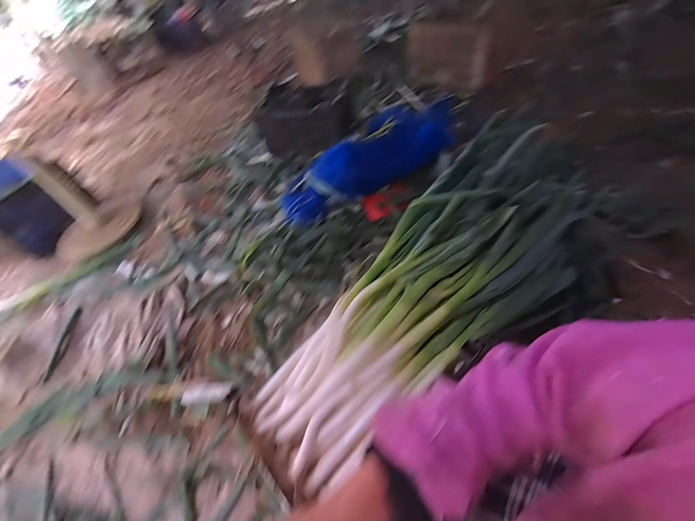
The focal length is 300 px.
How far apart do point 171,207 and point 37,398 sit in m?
0.873

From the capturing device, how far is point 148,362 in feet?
3.242

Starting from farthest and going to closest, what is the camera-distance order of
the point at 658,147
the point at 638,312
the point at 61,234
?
the point at 61,234 → the point at 658,147 → the point at 638,312

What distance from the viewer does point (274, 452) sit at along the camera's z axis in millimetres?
525

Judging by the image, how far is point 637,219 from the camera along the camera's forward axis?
1050mm

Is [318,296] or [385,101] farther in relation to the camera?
[385,101]

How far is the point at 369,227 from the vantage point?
1248 mm

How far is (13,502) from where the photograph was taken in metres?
0.815

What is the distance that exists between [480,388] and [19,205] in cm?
186.2

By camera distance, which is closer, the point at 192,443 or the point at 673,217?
the point at 192,443

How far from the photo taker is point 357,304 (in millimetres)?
612

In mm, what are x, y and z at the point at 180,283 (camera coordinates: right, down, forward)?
(-667, 91, 1187)

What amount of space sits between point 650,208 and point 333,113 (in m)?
1.362

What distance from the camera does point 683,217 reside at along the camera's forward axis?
3.398 ft

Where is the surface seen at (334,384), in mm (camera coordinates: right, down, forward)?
(-24, 240, 576)

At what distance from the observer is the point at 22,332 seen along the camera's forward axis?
1080 mm

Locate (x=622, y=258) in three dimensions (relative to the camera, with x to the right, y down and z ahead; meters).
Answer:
(0.896, -0.005, 0.971)

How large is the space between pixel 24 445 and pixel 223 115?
2031 mm

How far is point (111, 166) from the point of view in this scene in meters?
1.971

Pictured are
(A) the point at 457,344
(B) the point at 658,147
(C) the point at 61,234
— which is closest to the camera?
(A) the point at 457,344

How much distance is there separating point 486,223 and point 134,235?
150.0 cm

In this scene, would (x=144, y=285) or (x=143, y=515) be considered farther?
(x=144, y=285)

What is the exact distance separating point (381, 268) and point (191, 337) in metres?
0.795
